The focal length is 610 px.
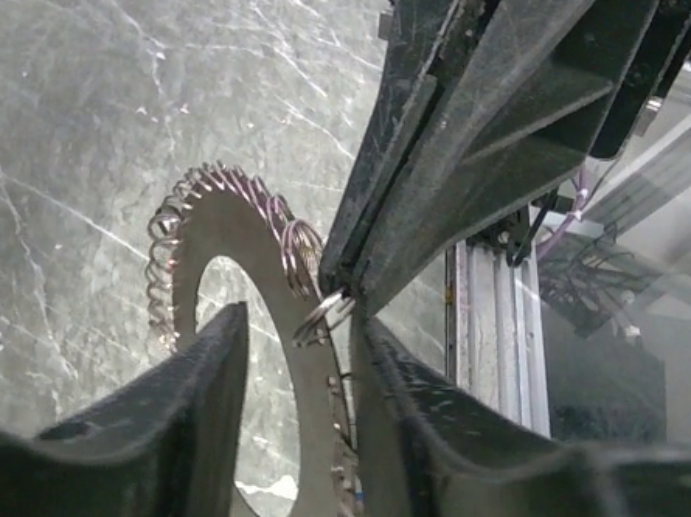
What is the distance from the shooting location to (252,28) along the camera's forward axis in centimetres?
67.4

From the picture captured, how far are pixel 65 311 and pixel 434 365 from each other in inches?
12.34

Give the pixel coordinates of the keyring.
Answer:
[224, 221]

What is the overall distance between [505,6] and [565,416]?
0.55 meters

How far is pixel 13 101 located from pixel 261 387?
1.147 ft

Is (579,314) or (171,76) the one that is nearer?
(171,76)

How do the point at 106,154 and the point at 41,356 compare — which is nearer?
the point at 41,356

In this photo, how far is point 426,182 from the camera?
11.8cm

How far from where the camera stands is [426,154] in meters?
0.12

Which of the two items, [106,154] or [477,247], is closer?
[106,154]

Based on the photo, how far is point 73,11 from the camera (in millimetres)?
608

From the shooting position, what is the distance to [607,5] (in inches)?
5.14

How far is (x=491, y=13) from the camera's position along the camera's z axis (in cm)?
11.7

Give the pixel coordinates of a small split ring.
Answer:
(320, 317)

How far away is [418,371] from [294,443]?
382 mm

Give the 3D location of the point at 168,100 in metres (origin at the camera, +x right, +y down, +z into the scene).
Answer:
(-0.177, -0.158, 0.592)

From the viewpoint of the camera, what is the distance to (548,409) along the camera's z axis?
1.888ft

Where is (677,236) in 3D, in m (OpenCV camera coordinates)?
(0.444, -0.029, 0.841)

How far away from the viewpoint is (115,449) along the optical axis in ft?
0.24
